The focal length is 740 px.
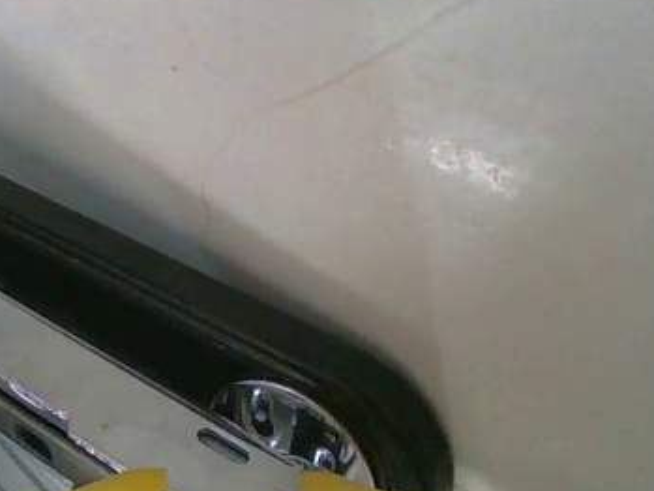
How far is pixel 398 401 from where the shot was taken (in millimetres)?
100

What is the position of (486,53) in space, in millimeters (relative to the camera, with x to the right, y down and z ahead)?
(16, -20, 79)

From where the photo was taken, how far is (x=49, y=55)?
133 mm

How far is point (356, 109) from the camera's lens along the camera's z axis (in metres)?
0.092

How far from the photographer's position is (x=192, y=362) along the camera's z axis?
111 mm

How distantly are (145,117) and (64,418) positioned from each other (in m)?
0.050

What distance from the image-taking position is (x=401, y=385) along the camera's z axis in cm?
10.3

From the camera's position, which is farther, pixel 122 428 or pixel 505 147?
pixel 122 428

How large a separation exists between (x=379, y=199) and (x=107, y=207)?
0.064 metres

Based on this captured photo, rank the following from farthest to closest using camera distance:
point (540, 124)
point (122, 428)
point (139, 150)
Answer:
1. point (139, 150)
2. point (122, 428)
3. point (540, 124)

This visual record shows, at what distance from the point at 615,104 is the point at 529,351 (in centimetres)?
3.0

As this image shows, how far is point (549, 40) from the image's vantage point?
75 mm

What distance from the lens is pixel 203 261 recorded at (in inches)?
4.86

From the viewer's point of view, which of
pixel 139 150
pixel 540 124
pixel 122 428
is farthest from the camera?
pixel 139 150

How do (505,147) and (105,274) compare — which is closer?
(505,147)

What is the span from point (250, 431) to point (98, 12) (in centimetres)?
7.3

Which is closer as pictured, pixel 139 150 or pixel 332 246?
pixel 332 246

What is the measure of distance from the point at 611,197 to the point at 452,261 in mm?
21

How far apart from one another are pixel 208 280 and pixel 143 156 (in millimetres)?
26

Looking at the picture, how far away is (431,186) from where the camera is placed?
0.089 meters

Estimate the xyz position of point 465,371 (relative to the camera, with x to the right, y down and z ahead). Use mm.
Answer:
(17, 16, 96)

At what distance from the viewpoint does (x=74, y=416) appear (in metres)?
0.102

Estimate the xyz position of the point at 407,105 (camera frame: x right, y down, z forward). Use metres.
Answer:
(0.009, -0.016, 0.087)
